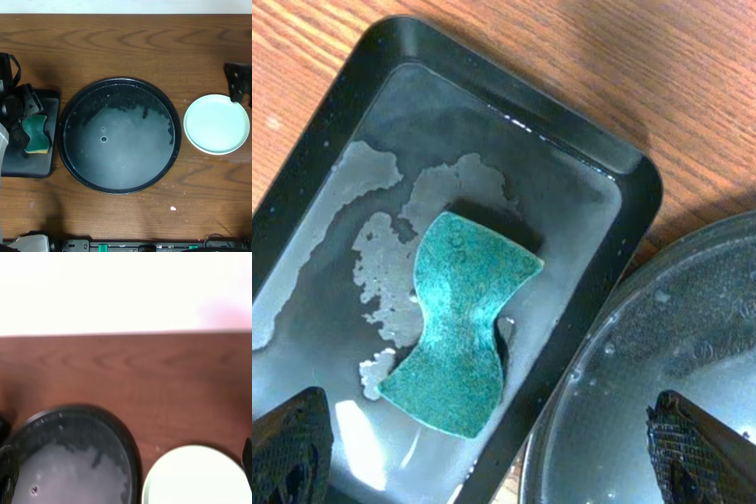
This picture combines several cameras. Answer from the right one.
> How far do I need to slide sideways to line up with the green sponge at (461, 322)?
1.6 cm left.
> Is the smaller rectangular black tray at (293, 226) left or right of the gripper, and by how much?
11.9 cm left.
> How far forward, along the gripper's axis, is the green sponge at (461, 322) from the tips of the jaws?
~14.3 cm.
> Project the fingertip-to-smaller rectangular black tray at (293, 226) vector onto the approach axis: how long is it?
~18.4 cm.
